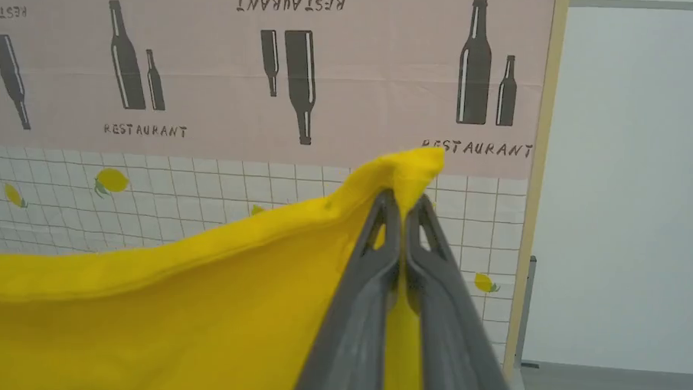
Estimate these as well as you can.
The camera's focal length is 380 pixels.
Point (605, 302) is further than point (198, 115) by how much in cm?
11.9 centimetres

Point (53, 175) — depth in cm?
81.7 centimetres

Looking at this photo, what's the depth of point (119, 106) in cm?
71.8 centimetres

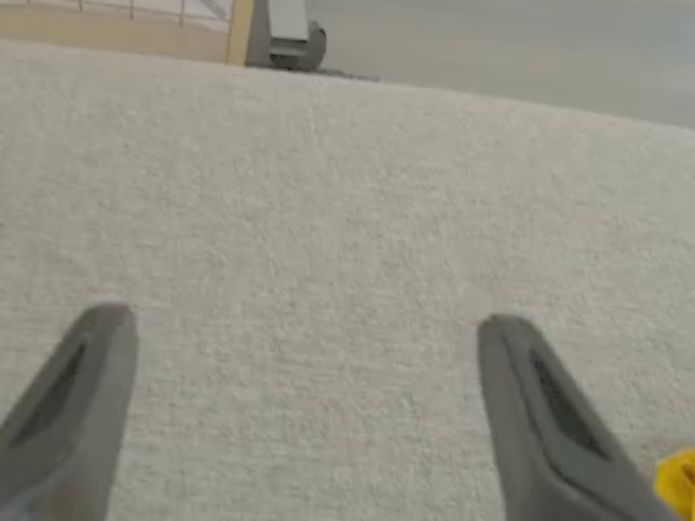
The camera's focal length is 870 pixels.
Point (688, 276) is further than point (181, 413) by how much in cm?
9.4 centimetres

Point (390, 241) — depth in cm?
29.2 centimetres

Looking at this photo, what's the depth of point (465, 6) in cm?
111.7 centimetres

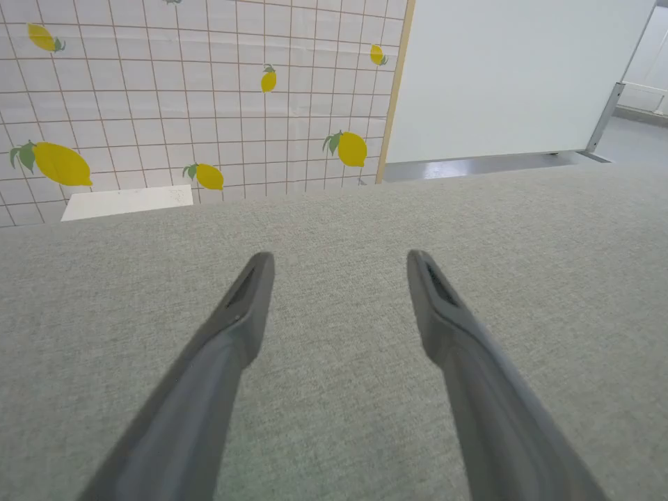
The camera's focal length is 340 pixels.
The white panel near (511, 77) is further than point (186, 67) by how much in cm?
52.1 centimetres

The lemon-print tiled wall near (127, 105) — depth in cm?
58.3 centimetres

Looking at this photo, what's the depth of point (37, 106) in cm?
53.1 centimetres

